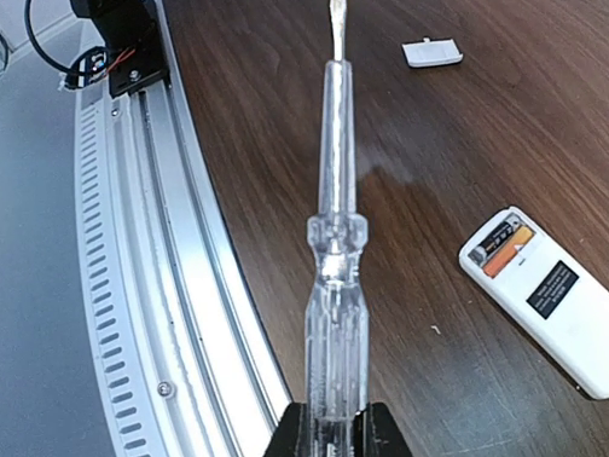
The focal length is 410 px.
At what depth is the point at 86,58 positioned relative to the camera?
1.459ft

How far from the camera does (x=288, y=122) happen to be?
1.072 ft

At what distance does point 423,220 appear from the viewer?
10.45 inches

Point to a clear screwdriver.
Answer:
(334, 242)

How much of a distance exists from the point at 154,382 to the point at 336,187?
220 millimetres

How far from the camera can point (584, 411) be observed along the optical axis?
188 millimetres

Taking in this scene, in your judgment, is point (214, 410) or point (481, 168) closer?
point (214, 410)

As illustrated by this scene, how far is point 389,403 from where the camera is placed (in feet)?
0.72

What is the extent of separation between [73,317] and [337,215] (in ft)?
0.91

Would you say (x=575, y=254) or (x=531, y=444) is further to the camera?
(x=575, y=254)

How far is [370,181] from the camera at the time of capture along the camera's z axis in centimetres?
28.7

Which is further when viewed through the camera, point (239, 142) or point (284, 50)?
point (284, 50)

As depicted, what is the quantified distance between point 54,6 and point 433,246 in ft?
2.16

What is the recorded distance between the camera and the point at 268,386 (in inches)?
9.30

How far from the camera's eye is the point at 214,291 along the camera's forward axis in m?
0.27

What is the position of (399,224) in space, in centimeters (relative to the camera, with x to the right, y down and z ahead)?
(6.3, -0.3, 26.8)

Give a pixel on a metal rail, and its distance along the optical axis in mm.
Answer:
[167,278], 282 mm

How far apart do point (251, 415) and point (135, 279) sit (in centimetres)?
13.0

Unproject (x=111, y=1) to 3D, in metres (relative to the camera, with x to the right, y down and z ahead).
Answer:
(-0.207, -0.233, 0.353)
